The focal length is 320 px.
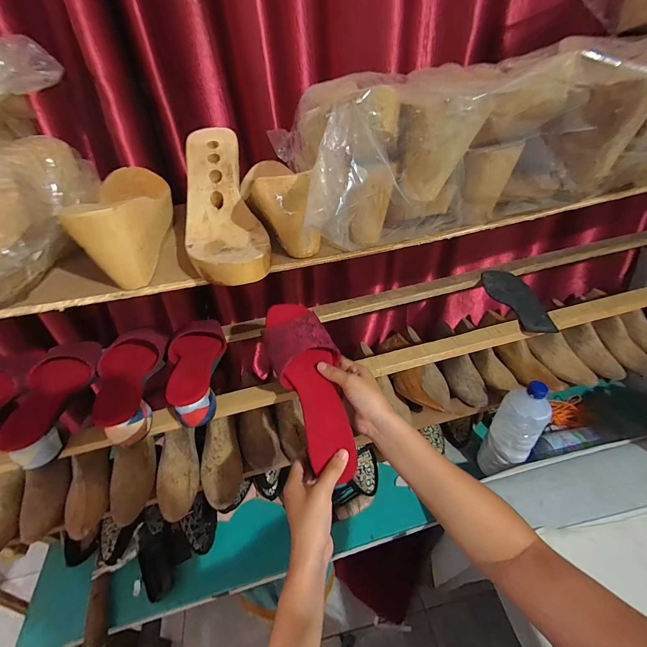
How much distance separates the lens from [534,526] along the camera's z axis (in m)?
0.584

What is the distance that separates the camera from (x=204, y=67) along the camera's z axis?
507 mm

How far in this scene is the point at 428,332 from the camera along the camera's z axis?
0.842 metres

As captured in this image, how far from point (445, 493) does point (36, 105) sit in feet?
2.569

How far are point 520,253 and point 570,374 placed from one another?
0.315 metres

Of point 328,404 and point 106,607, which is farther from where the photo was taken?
point 106,607

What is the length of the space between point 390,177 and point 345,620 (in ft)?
4.550

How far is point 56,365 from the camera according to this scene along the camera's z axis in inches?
19.95

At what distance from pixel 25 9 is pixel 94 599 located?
3.309 ft

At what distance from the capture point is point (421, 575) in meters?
1.135

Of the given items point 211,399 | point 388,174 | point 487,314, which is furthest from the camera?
point 487,314

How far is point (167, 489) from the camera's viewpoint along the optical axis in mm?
587

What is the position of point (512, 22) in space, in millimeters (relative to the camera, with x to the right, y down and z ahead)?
(326, -518, 557)

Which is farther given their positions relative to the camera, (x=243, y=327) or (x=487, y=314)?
(x=487, y=314)

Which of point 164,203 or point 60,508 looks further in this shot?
point 60,508

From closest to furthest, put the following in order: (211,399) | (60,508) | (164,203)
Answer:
(164,203) → (211,399) → (60,508)

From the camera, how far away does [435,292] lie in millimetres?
670

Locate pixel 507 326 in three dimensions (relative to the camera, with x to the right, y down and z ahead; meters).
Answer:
(0.309, 0.005, 0.543)

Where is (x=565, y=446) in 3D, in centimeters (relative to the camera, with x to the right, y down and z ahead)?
(55.6, 28.3, 74.5)

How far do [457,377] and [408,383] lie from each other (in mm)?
135

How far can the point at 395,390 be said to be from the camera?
71.1 cm

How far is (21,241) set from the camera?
0.236m

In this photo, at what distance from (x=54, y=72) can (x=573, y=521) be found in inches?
38.73
